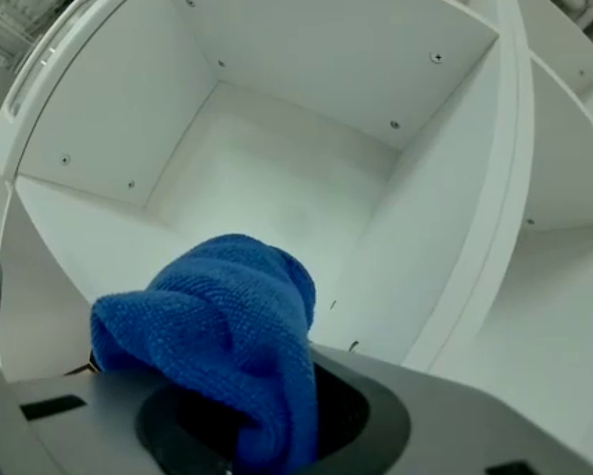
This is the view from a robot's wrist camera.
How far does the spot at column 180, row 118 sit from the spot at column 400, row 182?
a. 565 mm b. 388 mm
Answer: b
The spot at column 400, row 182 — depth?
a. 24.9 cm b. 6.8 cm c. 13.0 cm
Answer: a
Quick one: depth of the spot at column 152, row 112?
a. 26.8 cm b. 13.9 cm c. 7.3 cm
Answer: a
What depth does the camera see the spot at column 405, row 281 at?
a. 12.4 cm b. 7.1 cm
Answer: a
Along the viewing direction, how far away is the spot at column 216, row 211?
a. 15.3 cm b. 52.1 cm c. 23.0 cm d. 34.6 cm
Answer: d
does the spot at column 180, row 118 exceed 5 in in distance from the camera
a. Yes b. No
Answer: a
